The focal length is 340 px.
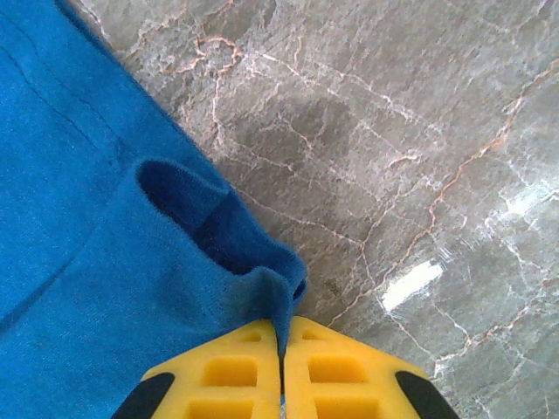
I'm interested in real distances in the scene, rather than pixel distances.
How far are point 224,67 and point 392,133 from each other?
0.146 feet

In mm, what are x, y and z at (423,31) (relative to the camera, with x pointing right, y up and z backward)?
(33, 42, -80)

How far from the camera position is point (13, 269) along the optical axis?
0.091 metres

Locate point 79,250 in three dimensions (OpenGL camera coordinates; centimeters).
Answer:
(-5.4, -1.2, -9.0)

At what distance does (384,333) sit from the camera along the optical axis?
0.310ft

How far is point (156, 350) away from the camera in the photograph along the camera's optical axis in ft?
0.307

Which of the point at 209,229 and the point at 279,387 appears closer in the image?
the point at 279,387

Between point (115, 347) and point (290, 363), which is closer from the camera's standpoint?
point (290, 363)

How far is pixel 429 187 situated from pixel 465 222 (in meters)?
0.014

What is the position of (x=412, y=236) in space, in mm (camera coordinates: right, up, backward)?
(34, -8, -89)

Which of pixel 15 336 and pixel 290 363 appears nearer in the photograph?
pixel 290 363

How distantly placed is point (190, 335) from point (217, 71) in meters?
0.069

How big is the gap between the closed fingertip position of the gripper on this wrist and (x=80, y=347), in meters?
0.057

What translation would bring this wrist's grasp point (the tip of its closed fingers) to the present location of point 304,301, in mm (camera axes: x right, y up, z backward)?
(5, 9, 0)

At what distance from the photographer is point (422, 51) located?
8.1cm

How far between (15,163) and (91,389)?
66mm

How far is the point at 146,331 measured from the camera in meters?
0.092

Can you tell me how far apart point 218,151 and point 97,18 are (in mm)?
42

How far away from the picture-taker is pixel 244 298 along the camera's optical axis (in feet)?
0.286

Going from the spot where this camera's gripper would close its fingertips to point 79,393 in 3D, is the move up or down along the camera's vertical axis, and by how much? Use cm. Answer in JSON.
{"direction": "down", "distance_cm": 1.9}

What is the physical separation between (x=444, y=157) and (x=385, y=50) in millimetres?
30

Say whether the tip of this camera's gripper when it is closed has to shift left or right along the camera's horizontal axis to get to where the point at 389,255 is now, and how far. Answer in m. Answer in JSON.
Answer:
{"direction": "right", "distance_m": 0.028}

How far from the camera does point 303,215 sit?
0.089 metres

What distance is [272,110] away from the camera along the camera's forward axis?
0.084 meters

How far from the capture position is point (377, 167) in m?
0.086
